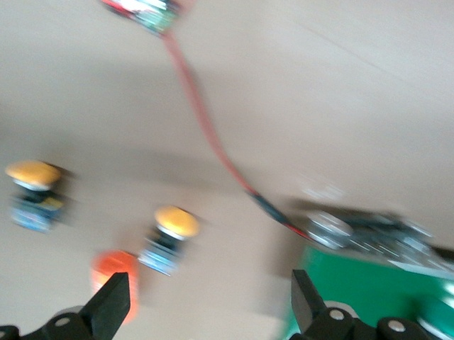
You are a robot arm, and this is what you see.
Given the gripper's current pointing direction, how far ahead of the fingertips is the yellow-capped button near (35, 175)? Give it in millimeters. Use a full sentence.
The along-axis distance from the fingertips to the yellow-capped button near (35, 175) works out to 146 millimeters.
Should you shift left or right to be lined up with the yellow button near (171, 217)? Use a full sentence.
Relative to my fingers, the yellow button near (171, 217) is on my left.
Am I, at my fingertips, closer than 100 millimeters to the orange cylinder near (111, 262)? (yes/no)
No
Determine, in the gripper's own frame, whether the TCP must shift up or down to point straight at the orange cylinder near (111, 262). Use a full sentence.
For pointing at the orange cylinder near (111, 262), the required vertical shift in the end effector's frame is down.
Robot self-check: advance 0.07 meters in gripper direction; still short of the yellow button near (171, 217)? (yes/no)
Yes
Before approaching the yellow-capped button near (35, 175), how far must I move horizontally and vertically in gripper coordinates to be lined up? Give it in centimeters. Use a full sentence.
The in-plane displacement from the gripper axis to the yellow-capped button near (35, 175) amounts to 20.7 centimeters left and 4.7 centimeters up.
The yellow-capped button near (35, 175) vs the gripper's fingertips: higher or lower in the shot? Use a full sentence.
In the shot, the yellow-capped button near (35, 175) appears higher than the gripper's fingertips.
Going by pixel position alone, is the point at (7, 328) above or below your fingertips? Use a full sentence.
In the 2D image, the point at (7, 328) is below the fingertips.
